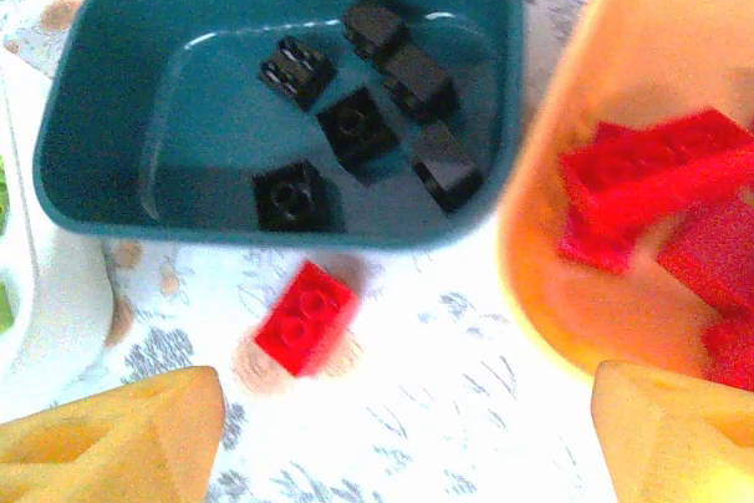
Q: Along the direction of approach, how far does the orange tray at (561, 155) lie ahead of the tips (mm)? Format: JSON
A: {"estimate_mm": 120}
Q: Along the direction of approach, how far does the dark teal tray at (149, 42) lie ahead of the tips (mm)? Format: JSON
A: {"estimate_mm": 247}
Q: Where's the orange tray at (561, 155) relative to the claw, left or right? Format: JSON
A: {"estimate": "right"}
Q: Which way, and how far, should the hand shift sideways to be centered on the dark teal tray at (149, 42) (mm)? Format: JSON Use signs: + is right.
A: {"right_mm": -157}
